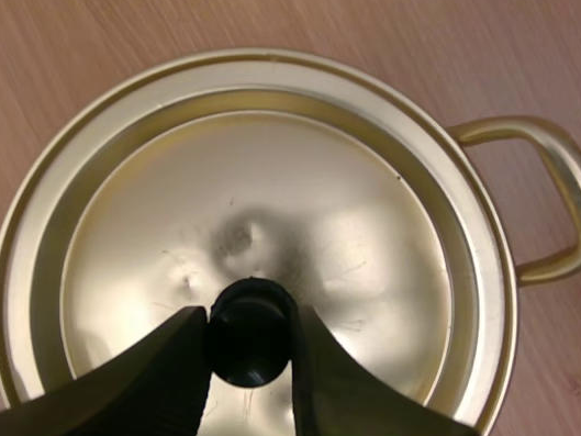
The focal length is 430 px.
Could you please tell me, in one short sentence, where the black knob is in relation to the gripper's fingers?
The black knob is between the gripper's two fingers.
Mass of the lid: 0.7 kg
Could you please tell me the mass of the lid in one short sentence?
The lid has a mass of 0.7 kg.
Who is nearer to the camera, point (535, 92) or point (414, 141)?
Point (414, 141)
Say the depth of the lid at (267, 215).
14.6 centimeters
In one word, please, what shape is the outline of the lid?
Round
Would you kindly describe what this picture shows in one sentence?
A gripper's dark fingers are at a black knob over a gold-coloured metal lid, with a looped metal handle at the right and a wood-grain surface beneath.
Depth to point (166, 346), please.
9.5 centimeters
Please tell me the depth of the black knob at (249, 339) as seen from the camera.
11.8 centimeters
